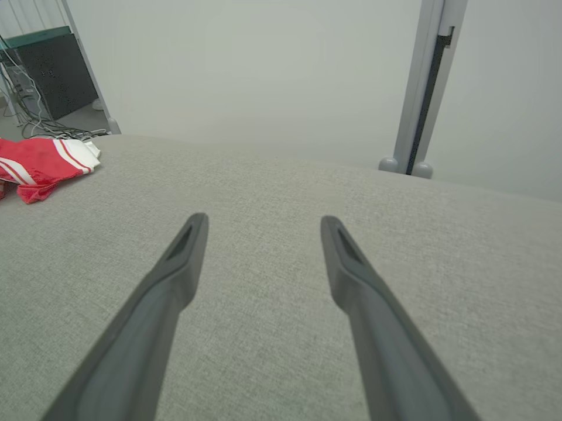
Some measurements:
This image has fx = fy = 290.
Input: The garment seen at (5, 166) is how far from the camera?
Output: 34.8 cm.
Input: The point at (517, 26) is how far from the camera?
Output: 43.6 cm.
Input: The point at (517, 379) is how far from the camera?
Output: 17.1 cm.
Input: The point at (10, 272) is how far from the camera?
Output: 26.5 cm.
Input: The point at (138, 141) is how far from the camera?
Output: 53.9 cm.
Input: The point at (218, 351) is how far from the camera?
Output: 19.3 cm.
